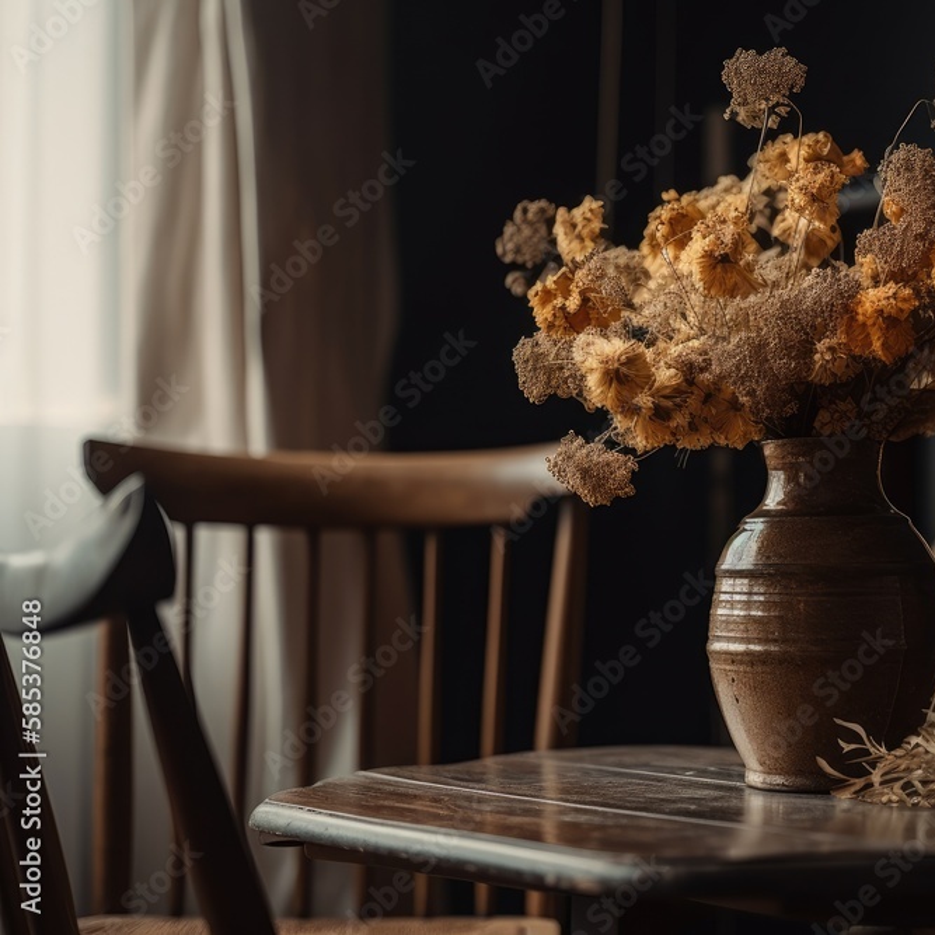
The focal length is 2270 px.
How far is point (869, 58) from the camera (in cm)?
289.2
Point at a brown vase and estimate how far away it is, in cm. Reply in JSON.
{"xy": [822, 616], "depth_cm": 157.5}
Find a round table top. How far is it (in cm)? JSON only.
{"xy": [805, 838], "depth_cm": 138.1}
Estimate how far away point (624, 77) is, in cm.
318.2
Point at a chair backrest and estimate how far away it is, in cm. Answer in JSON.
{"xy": [366, 516], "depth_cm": 214.0}
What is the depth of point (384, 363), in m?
2.695
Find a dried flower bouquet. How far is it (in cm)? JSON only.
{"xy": [794, 289], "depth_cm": 158.0}
